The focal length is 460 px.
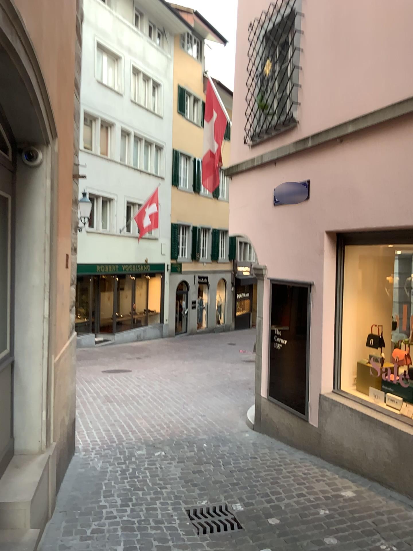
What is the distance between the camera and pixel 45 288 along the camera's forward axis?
3508mm

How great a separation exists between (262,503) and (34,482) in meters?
1.89

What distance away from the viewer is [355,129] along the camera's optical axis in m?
4.39

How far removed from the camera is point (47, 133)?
3.31 m

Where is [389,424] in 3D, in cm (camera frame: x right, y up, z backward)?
(162, -134, -409)

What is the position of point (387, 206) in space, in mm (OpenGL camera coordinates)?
(1613, 603, -4125)

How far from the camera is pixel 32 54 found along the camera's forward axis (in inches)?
107

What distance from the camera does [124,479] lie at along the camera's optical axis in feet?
14.1

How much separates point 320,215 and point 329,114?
1.05 m

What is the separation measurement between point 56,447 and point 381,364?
3074mm

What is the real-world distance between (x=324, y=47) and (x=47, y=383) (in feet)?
14.2

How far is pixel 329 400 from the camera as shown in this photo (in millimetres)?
4789

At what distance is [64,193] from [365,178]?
2737mm

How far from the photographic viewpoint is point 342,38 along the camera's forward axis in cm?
464

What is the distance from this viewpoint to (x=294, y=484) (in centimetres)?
419

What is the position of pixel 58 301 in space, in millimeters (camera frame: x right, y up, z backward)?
(-1185, -218, -3648)

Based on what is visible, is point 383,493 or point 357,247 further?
point 357,247

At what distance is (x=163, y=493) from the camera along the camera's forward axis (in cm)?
406

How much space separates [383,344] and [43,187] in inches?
135
